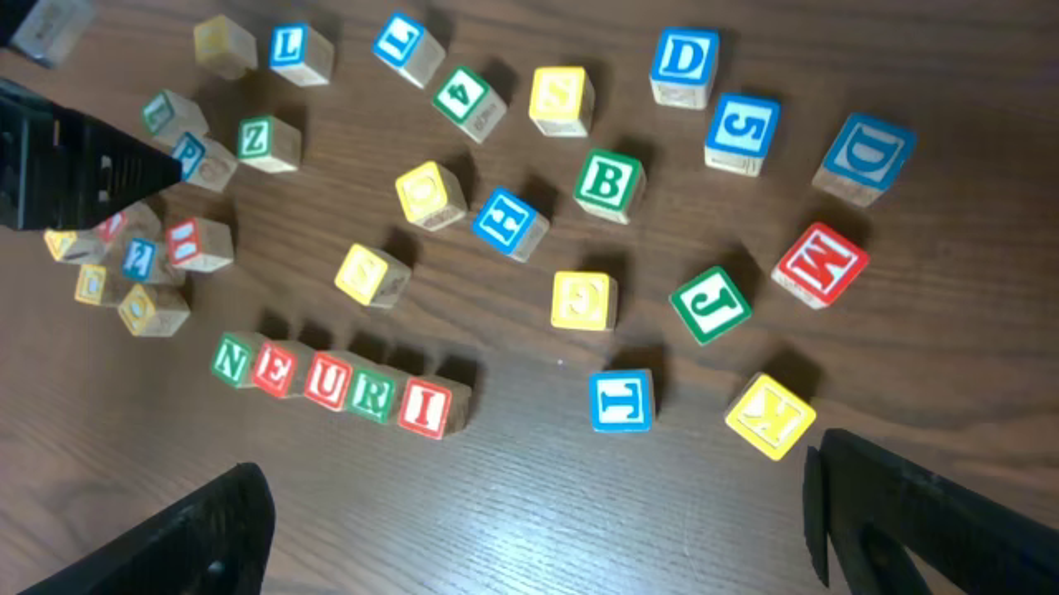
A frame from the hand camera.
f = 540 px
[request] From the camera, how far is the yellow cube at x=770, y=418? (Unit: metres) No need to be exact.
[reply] 0.25 metres
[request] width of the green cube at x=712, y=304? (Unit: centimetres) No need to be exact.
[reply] 3 centimetres
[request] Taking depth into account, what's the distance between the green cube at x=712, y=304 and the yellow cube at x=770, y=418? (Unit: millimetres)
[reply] 60 millimetres
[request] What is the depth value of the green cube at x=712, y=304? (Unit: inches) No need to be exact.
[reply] 11 inches
